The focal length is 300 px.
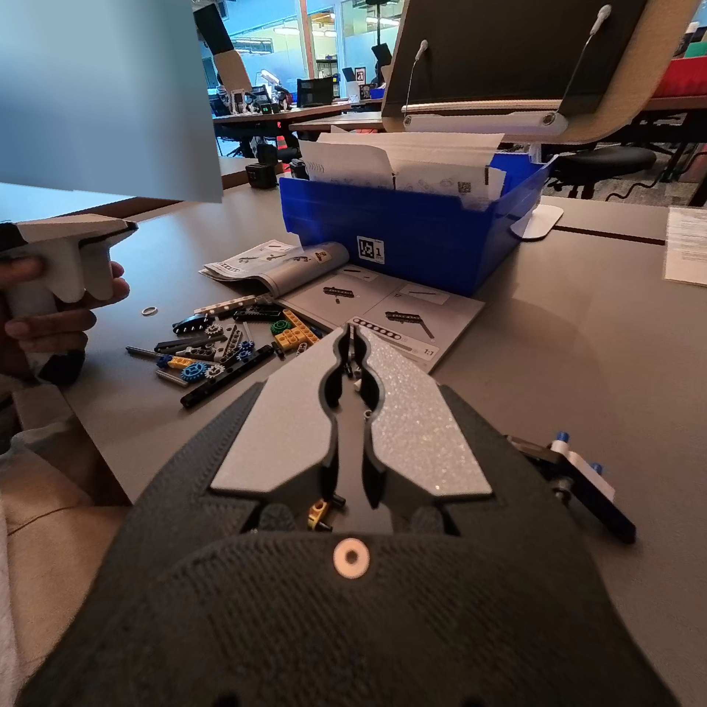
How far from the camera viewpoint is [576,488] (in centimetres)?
15.1

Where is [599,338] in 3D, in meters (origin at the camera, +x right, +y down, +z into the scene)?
(0.219, -0.014, 0.264)

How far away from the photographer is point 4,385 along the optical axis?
9.94 inches

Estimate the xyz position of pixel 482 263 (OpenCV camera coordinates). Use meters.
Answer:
(0.132, -0.091, 0.302)

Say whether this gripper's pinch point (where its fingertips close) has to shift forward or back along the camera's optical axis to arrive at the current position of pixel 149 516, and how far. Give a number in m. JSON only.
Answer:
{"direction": "back", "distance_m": 0.093}

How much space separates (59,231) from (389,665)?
0.31 metres

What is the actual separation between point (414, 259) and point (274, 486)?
1.044ft

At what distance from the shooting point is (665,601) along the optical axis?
13.2 cm

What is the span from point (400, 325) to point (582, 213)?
0.44 metres

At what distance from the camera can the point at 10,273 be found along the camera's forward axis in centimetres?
21.8

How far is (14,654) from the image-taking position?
140 millimetres

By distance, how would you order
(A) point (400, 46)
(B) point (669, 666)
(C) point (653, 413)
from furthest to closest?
(A) point (400, 46), (C) point (653, 413), (B) point (669, 666)

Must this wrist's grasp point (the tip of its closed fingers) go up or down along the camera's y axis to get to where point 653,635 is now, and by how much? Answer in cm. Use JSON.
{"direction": "down", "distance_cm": 13.3}

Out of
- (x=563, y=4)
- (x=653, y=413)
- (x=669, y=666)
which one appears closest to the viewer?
(x=669, y=666)

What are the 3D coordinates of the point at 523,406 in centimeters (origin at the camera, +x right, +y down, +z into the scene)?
(12.3, 3.9, 21.5)

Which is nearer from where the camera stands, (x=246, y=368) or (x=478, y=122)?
(x=246, y=368)

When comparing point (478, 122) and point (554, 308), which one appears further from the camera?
point (478, 122)

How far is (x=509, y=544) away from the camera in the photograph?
56 millimetres

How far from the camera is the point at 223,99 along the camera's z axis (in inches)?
146.49

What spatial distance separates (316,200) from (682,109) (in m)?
1.60

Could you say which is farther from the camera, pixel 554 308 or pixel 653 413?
pixel 554 308

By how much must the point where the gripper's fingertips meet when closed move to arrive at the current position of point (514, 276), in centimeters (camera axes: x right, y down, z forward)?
(19.3, -7.8, 20.3)

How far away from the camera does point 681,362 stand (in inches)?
9.24

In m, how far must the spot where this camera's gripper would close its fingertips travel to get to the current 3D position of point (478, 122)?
0.38

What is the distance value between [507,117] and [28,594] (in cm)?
56.9

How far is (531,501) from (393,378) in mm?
49

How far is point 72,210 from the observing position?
63.0 centimetres
